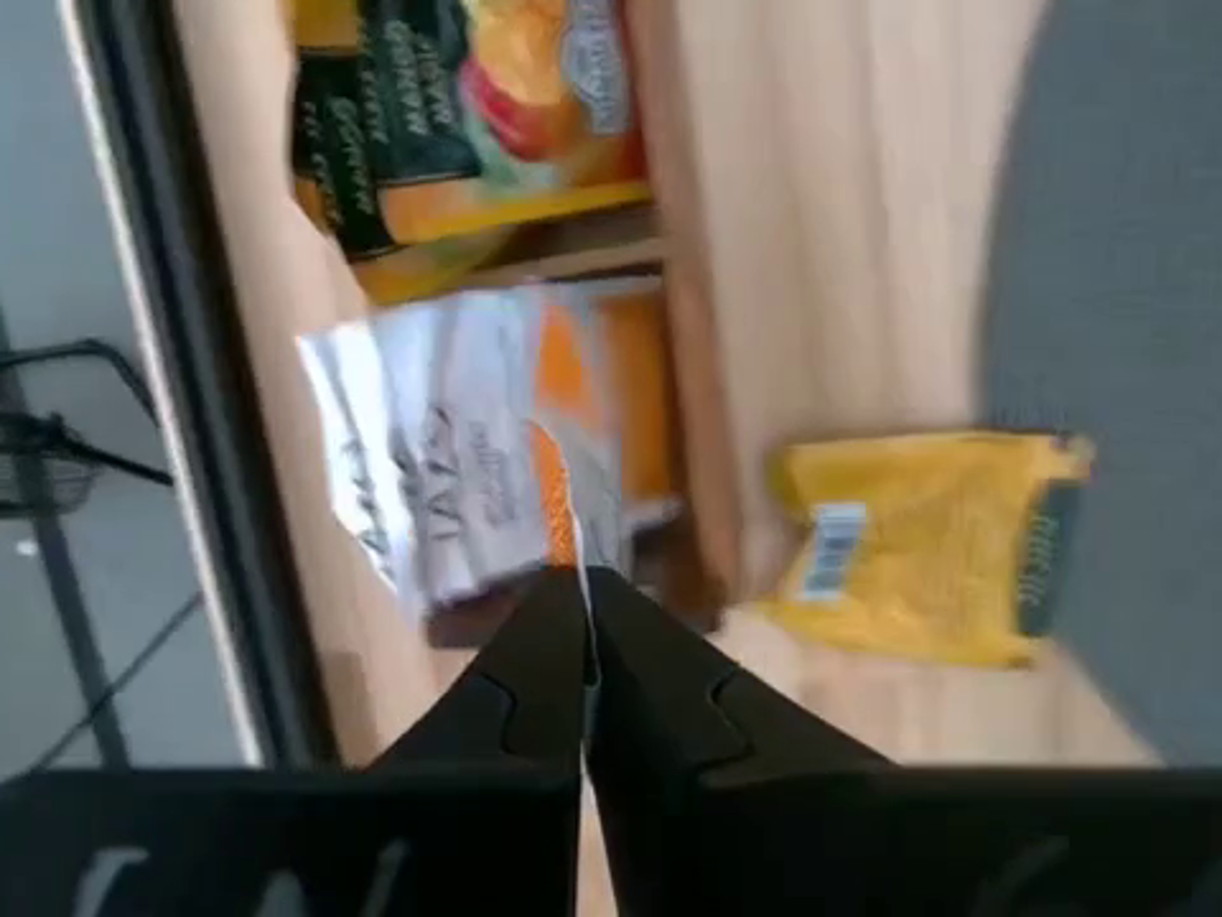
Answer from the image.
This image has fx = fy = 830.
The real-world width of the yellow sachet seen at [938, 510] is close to 6.4 centimetres.
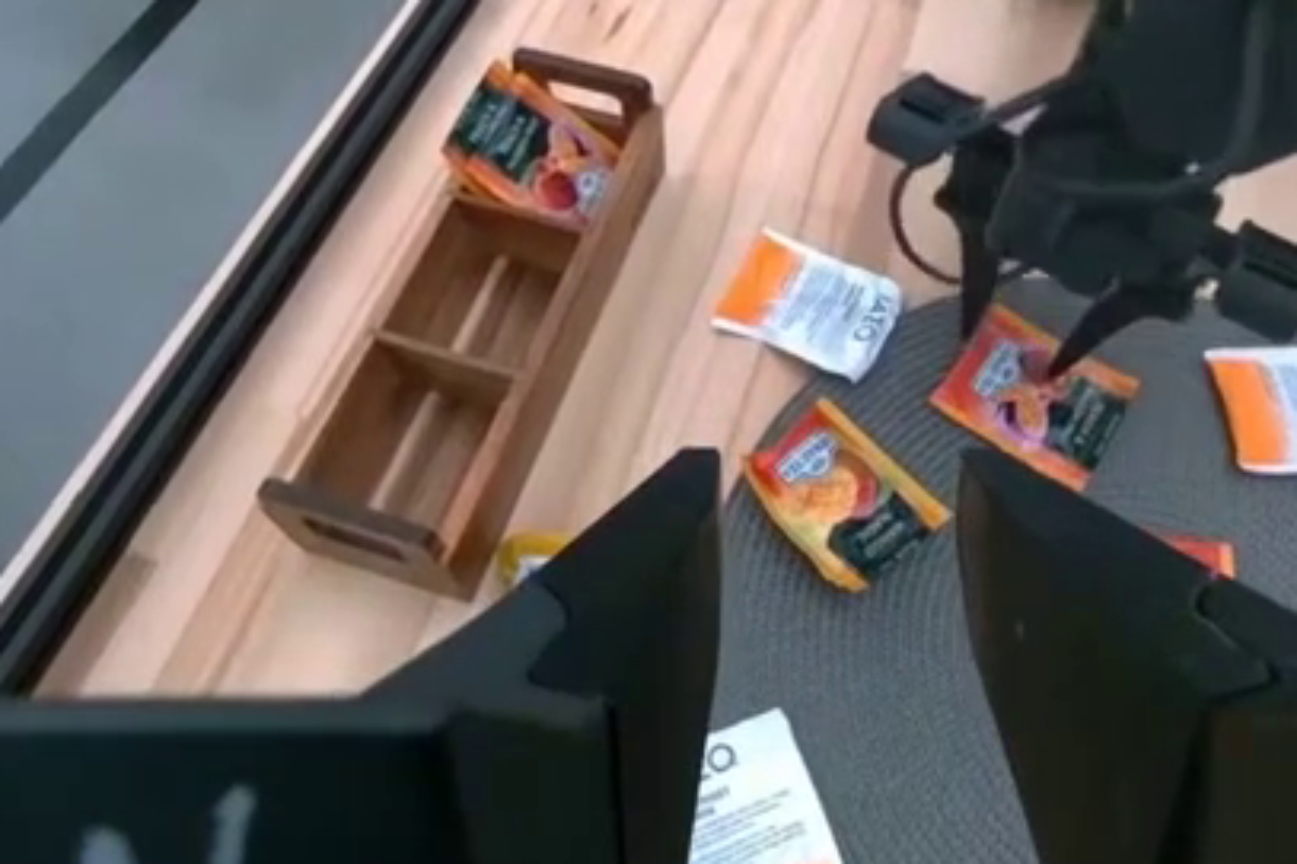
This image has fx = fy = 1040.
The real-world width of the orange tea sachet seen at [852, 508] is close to 6.9 centimetres.
